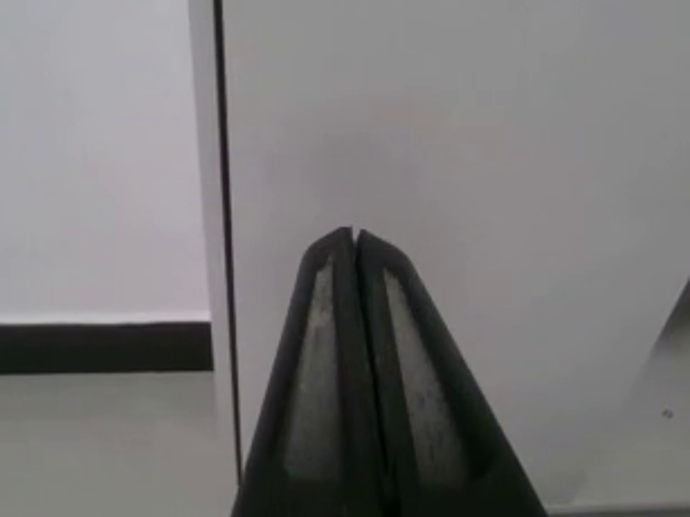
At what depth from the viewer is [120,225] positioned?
2.240 feet

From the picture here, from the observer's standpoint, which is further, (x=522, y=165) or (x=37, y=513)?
(x=37, y=513)

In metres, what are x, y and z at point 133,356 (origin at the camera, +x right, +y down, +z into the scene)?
(-0.229, 0.106, 0.781)

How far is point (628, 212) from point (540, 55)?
3.99 inches

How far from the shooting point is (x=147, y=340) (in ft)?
2.521

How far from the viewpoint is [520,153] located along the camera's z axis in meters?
0.325

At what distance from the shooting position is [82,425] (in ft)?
2.458

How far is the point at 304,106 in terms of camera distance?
0.294m

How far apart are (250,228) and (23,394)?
0.563 metres

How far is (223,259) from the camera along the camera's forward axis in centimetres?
33.5

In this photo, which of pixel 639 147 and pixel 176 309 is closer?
pixel 639 147

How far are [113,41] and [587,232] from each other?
0.392 m

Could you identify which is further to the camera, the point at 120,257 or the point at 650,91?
the point at 120,257

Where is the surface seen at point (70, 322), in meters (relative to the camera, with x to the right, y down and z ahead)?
(-0.287, 0.067, 0.750)

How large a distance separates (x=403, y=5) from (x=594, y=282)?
0.186 m

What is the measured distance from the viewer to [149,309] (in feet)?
2.463

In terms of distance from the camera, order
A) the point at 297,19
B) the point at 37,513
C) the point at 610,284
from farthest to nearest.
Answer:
the point at 37,513 > the point at 610,284 > the point at 297,19

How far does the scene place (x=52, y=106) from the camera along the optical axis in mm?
597

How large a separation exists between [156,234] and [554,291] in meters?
0.421

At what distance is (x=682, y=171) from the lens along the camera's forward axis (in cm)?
34.5

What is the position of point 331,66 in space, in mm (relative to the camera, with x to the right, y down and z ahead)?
(-6, -73, 284)

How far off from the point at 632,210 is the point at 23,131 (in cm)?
48.5

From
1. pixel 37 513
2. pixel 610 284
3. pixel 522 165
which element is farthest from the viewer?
pixel 37 513
